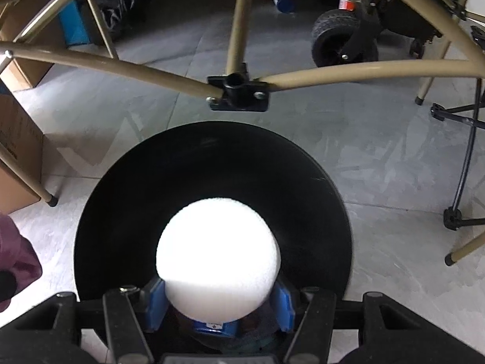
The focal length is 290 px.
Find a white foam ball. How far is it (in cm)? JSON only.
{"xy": [218, 254], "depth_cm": 11.8}
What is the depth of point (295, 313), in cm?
9.3
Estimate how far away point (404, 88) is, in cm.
63.0
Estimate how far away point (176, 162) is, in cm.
28.6
